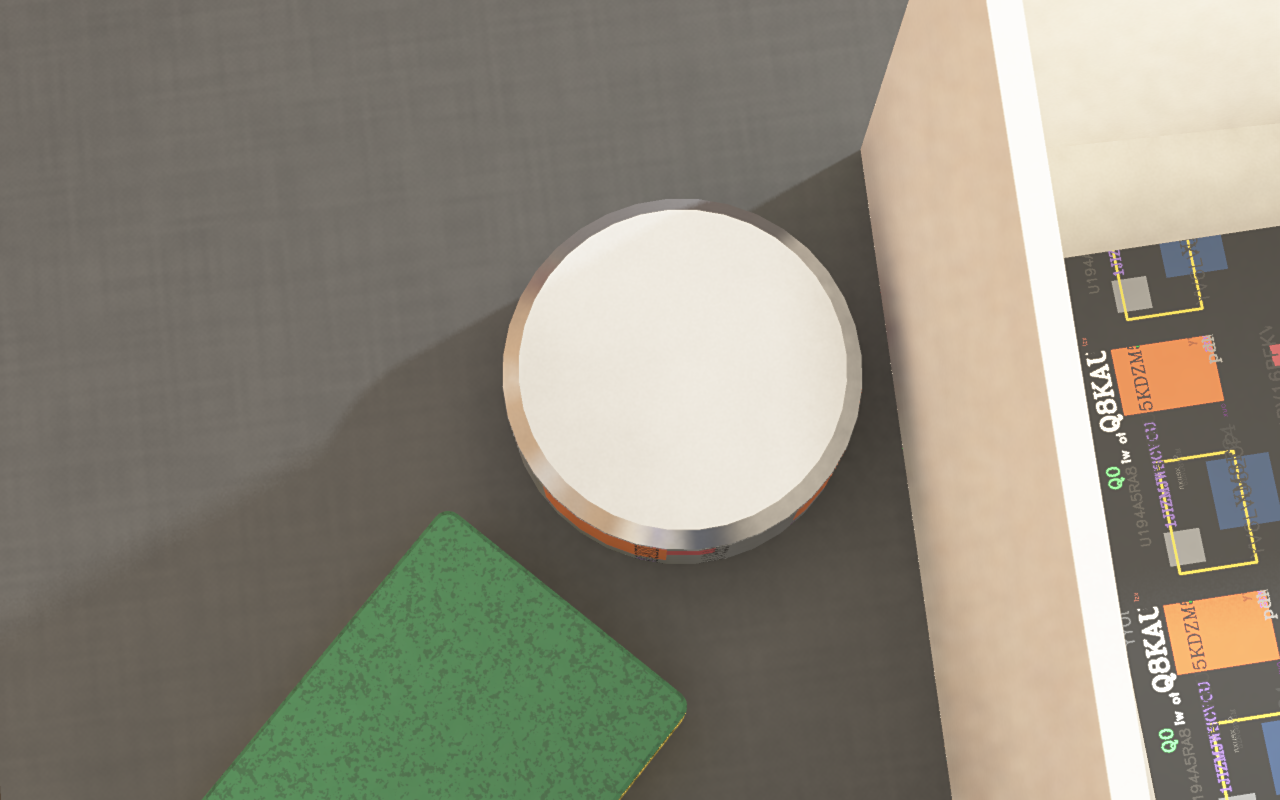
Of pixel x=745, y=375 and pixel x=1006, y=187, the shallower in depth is pixel x=1006, y=187.
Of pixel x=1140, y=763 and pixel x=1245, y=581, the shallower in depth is pixel x=1140, y=763.
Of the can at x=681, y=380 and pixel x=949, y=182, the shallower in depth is pixel x=949, y=182.
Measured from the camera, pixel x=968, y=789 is 471 mm away.
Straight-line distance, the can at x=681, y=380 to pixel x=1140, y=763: 178 mm.
